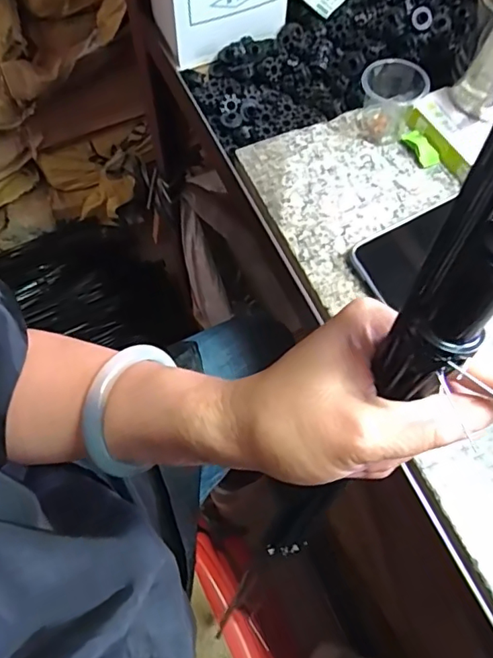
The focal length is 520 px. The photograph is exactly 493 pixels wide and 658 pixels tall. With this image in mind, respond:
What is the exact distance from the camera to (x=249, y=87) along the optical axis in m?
0.474

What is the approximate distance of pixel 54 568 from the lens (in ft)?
0.826

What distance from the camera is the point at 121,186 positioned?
1220 millimetres

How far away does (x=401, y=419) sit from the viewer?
0.186 metres

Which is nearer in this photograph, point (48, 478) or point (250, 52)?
point (48, 478)

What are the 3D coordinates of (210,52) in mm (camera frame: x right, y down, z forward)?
(-35, -270, 512)

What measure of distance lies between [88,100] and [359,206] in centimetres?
85.2

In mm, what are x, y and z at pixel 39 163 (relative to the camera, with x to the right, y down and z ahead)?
(-482, -384, 1199)

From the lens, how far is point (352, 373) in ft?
0.647

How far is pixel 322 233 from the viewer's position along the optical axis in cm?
39.9

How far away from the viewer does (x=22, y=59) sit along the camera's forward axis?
91.3cm

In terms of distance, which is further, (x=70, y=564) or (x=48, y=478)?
(x=48, y=478)

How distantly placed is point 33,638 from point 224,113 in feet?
1.359

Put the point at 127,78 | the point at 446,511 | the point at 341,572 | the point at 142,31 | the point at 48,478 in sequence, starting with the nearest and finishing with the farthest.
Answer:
1. the point at 446,511
2. the point at 48,478
3. the point at 142,31
4. the point at 341,572
5. the point at 127,78

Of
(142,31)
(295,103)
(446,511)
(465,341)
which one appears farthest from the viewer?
(142,31)

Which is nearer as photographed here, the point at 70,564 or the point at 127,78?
the point at 70,564

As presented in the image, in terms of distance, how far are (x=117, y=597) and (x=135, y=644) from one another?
80 millimetres

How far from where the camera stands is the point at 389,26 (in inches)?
19.06

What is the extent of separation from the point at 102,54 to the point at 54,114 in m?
0.162

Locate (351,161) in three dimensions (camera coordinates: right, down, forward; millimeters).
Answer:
(86, -138, 433)

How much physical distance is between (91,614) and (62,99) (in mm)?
1045

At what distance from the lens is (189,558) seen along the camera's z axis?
417 mm

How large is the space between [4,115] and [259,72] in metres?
0.744
